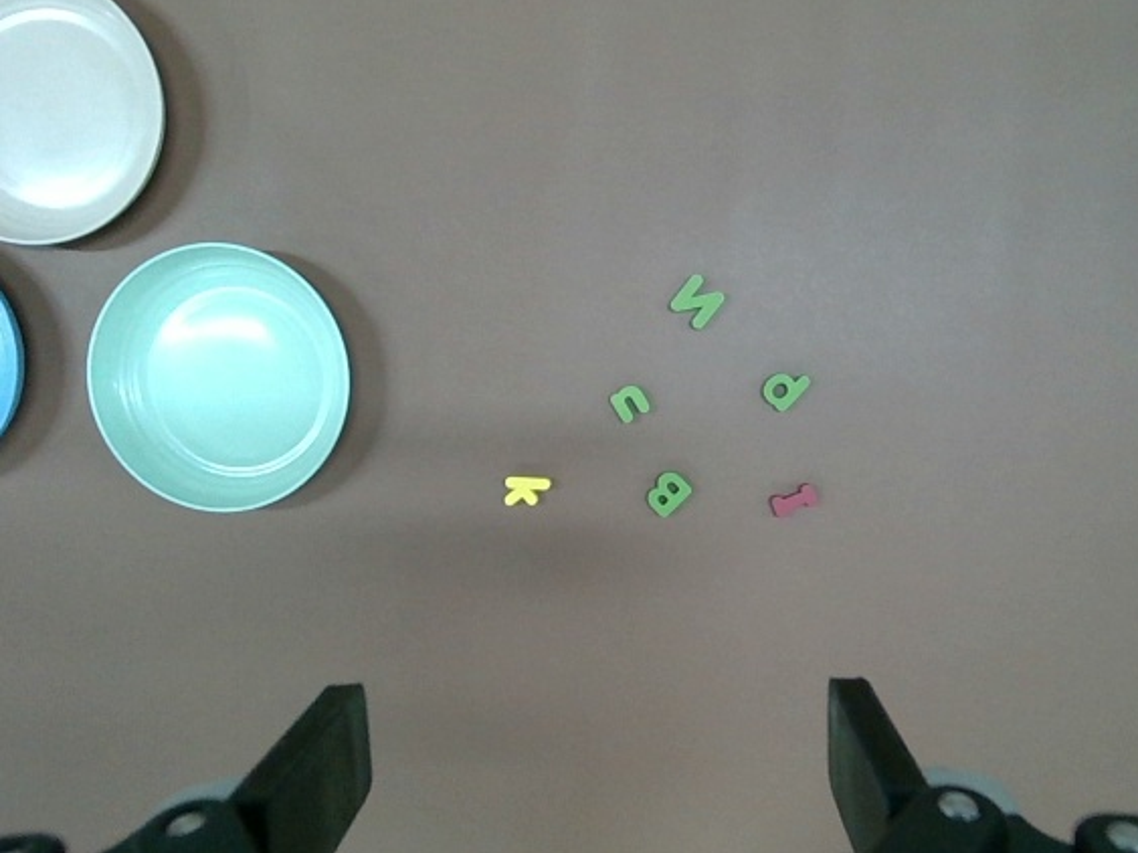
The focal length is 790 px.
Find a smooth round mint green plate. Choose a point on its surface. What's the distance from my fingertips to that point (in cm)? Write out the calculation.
Where the fingertips would meet: at (599, 692), depth ~ 16.4 cm
Smooth round mint green plate: at (217, 372), depth ~ 59.1 cm
Forward = object depth - fingertip depth = 59.1 - 16.4 = 42.7 cm
Right of the fingertips ~ -31.9 cm
Down from the fingertips ~ -8.6 cm
Distance = sqrt(forward**2 + right**2 + down**2) = sqrt(42.7**2 + (-31.9)**2 + (-8.6)**2) = 54.0 cm
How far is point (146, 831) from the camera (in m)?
0.102
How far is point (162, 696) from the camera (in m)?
0.618
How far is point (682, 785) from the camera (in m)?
0.606
